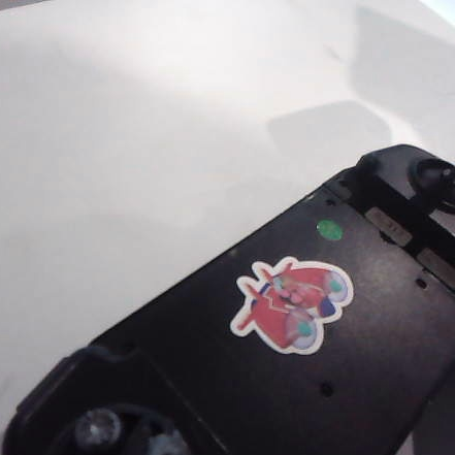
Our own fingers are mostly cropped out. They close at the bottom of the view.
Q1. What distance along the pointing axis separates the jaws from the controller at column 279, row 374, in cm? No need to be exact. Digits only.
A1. 4

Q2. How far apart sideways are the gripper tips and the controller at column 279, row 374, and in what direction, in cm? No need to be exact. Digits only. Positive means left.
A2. -3

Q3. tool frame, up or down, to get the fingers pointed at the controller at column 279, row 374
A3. down

